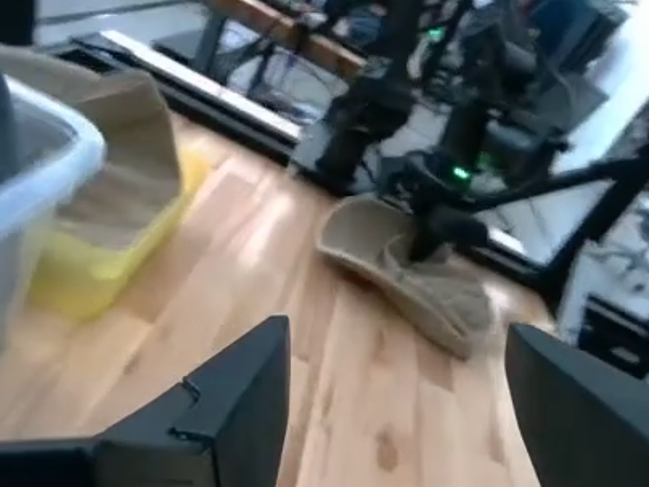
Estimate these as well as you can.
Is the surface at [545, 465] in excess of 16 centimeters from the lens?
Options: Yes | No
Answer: No
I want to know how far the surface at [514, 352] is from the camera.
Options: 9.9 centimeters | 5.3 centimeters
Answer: 9.9 centimeters
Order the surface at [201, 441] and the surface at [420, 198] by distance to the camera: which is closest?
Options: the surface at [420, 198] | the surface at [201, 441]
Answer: the surface at [201, 441]
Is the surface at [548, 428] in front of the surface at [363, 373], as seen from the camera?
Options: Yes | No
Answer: Yes
